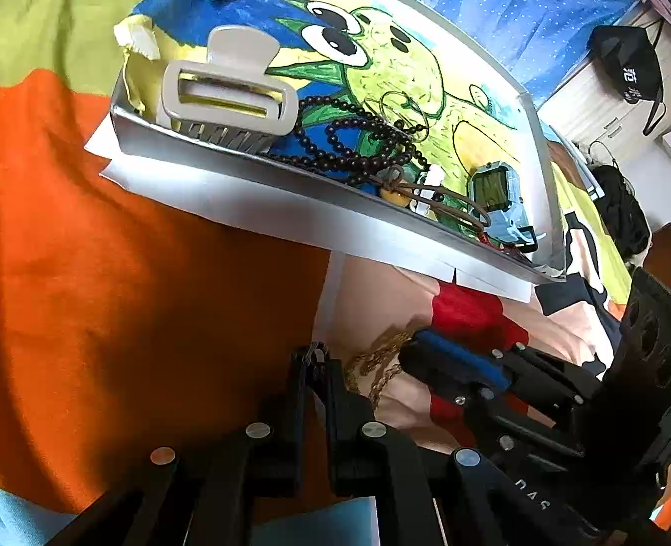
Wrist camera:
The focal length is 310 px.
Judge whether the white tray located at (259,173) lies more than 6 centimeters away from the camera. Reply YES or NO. YES
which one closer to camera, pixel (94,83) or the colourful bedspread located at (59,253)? The colourful bedspread located at (59,253)
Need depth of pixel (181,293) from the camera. 10.2 centimeters
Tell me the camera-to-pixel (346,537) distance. 8.5 centimeters
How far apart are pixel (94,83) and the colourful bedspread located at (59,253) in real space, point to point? 11.8 centimeters
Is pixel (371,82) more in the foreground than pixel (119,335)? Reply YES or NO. NO
